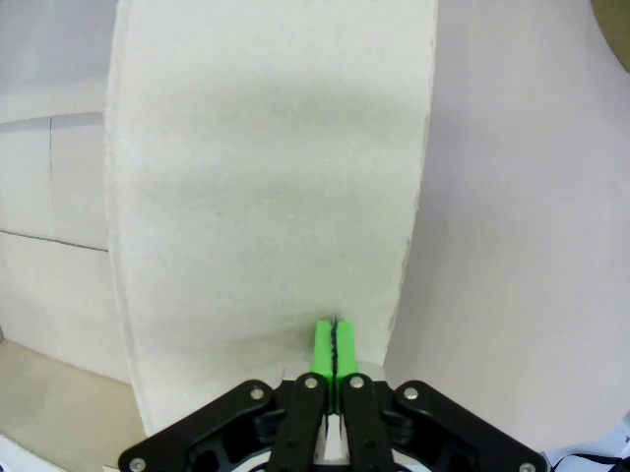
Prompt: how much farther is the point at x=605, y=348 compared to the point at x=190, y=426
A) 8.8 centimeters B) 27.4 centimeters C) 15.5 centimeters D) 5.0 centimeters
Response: C

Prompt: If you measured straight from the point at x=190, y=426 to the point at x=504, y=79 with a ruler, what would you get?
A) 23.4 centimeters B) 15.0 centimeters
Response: A

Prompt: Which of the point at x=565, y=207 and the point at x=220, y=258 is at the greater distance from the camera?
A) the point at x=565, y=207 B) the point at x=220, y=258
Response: A

